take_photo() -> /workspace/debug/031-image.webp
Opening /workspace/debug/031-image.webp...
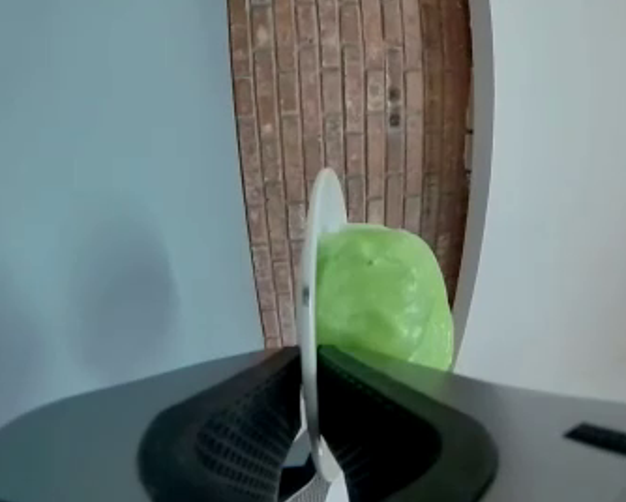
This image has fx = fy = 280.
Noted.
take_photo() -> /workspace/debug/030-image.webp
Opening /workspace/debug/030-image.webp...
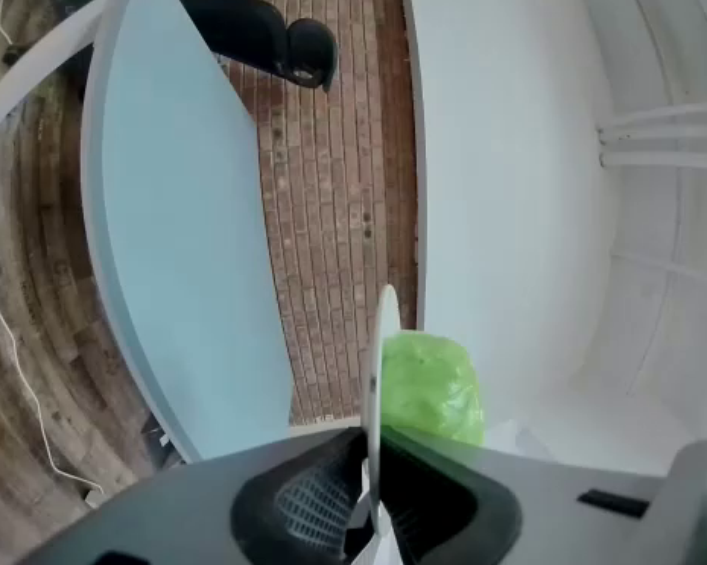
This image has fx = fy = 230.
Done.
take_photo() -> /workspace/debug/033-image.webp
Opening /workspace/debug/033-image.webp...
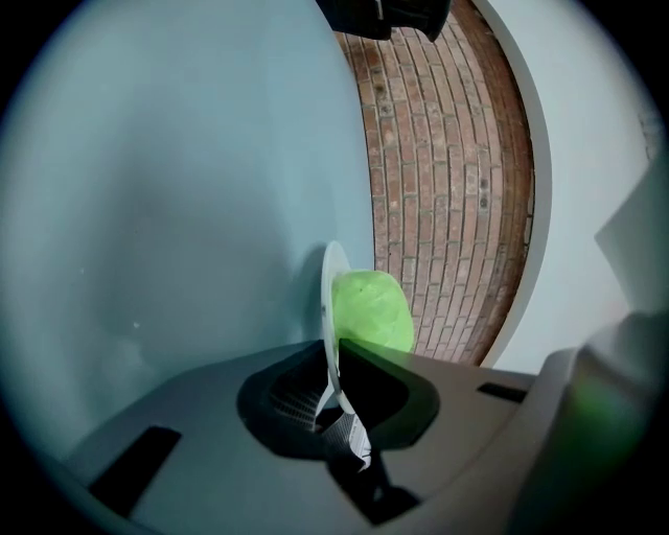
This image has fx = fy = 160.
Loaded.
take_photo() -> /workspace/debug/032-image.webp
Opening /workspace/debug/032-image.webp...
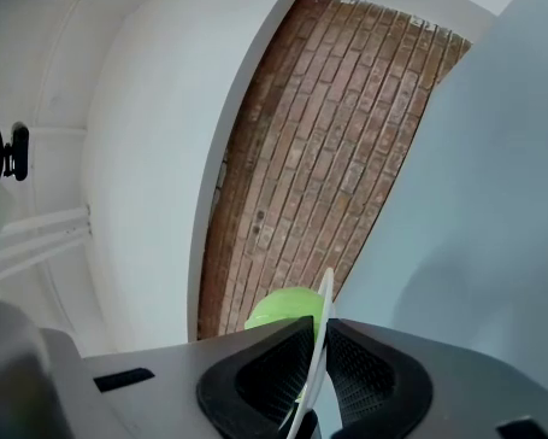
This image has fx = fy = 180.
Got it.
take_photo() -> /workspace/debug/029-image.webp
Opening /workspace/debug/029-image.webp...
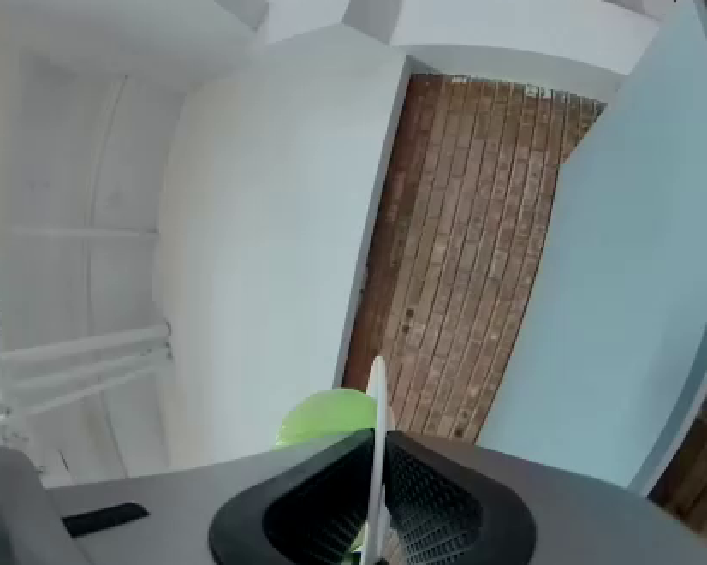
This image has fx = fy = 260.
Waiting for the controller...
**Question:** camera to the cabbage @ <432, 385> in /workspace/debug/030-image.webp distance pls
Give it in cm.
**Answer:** The image puts the cabbage @ <432, 385> in /workspace/debug/030-image.webp at a depth of 9.8 cm.

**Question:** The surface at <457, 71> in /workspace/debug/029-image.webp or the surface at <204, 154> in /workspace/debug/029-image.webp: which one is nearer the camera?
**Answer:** Between the surface at <457, 71> in /workspace/debug/029-image.webp and the surface at <204, 154> in /workspace/debug/029-image.webp, the one that comes first in depth is the surface at <457, 71> in /workspace/debug/029-image.webp.

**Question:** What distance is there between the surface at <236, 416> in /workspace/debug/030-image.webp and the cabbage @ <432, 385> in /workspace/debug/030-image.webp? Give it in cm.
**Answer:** The Euclidean distance from the surface at <236, 416> in /workspace/debug/030-image.webp to the cabbage @ <432, 385> in /workspace/debug/030-image.webp measures 50.7 cm.

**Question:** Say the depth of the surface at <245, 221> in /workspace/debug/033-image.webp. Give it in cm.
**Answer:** Relative to the camera, the surface at <245, 221> in /workspace/debug/033-image.webp sits at a depth of 7.6 cm.

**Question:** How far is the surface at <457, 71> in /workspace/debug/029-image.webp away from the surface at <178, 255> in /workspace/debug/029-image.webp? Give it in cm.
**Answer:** The segment joining the surface at <457, 71> in /workspace/debug/029-image.webp and the surface at <178, 255> in /workspace/debug/029-image.webp has a length of 174.4 cm.

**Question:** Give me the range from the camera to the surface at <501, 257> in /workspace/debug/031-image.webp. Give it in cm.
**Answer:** Judging by eye, the surface at <501, 257> in /workspace/debug/031-image.webp is 73.4 cm from the camera.

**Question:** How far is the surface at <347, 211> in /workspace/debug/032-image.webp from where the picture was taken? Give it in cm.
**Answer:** Judging by eye, the surface at <347, 211> in /workspace/debug/032-image.webp is 61.5 cm from the camera.

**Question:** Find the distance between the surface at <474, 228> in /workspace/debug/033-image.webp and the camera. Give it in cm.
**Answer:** The depth of the surface at <474, 228> in /workspace/debug/033-image.webp is 46.6 cm.

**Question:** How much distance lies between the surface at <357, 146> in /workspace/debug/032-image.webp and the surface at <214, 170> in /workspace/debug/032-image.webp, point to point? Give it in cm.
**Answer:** Measured in 3D, the distance from the surface at <357, 146> in /workspace/debug/032-image.webp to the surface at <214, 170> in /workspace/debug/032-image.webp is 54.5 cm.

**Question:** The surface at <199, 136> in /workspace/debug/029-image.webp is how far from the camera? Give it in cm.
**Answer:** The camera sees the surface at <199, 136> in /workspace/debug/029-image.webp at a depth of 137.1 cm.

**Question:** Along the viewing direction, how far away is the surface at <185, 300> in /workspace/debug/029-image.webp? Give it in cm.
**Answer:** Looking through the camera, the surface at <185, 300> in /workspace/debug/029-image.webp is about 143.1 cm away.

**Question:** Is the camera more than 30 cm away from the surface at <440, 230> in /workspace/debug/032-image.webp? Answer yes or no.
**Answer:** No

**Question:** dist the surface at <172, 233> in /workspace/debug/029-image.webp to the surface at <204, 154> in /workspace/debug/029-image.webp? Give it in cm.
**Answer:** The distance of the surface at <172, 233> in /workspace/debug/029-image.webp from the surface at <204, 154> in /workspace/debug/029-image.webp is about 52.9 cm.

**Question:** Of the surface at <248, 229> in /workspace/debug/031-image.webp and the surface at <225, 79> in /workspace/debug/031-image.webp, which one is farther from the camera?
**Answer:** Seen from the camera, of the surface at <225, 79> in /workspace/debug/031-image.webp and the surface at <248, 229> in /workspace/debug/031-image.webp the further one is the surface at <248, 229> in /workspace/debug/031-image.webp.

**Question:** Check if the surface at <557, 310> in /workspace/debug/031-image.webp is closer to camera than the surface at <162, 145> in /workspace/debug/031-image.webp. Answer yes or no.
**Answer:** No

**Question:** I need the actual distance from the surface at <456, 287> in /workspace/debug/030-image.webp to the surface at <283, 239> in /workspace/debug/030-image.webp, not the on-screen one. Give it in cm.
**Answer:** The surface at <456, 287> in /workspace/debug/030-image.webp and the surface at <283, 239> in /workspace/debug/030-image.webp sit about 78.2 cm from each other.

